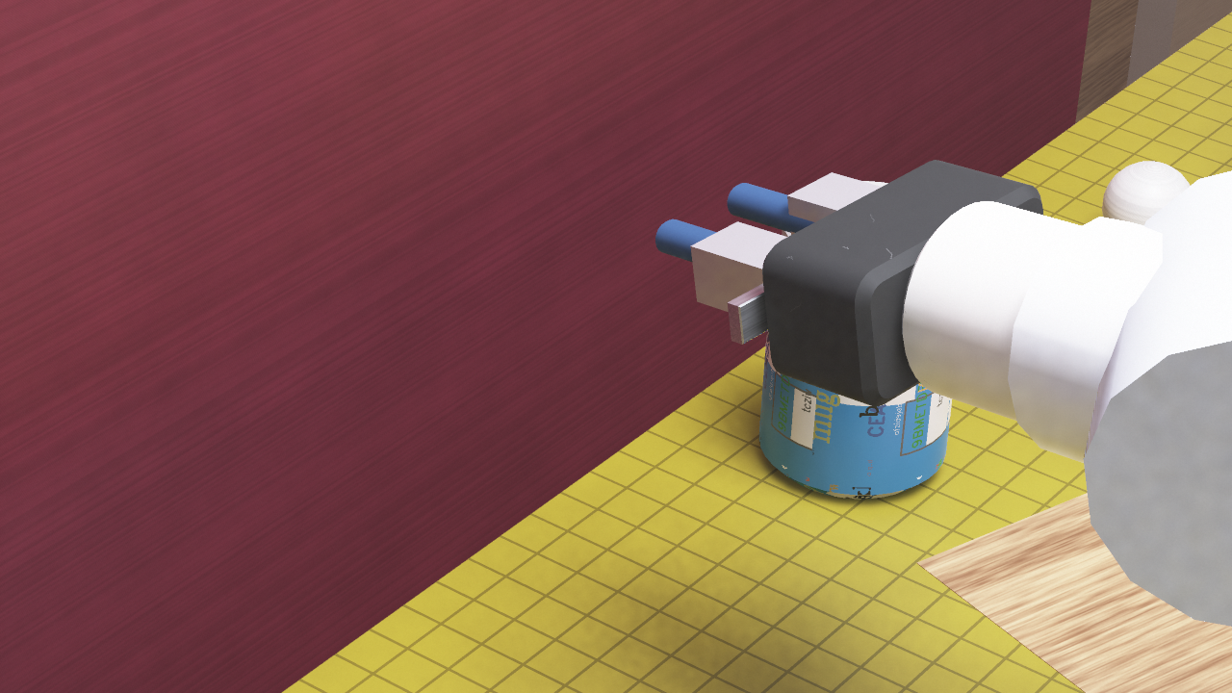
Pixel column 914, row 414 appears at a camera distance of 121 cm.
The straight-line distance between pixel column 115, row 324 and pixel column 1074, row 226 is 40 cm.
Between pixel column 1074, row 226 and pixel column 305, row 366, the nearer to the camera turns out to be pixel column 1074, row 226.
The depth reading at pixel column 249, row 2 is 118 cm.
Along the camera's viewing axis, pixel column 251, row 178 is 122 cm out.
